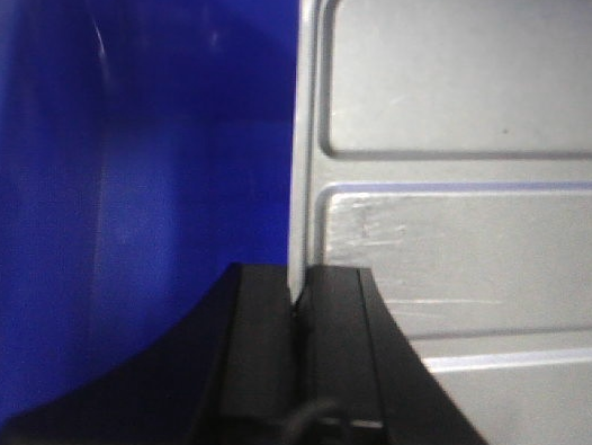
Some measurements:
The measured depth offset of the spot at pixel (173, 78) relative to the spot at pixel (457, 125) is 8.5 inches.
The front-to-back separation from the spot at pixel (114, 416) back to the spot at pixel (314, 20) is 2.4 inches.
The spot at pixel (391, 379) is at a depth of 3.1 inches.
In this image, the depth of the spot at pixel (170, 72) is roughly 13.6 inches.
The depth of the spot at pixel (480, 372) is 5.9 inches.
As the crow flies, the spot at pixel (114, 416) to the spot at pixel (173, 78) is 12.4 inches.
